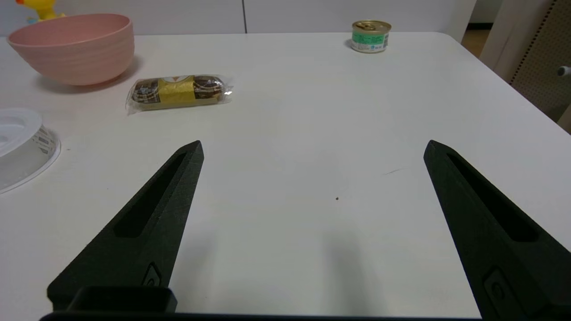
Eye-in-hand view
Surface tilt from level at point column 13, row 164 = 88 deg
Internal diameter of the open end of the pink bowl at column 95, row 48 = 137 mm
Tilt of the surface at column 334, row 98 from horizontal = 0 deg
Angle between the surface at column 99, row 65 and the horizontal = 68 deg
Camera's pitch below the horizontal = 41 deg
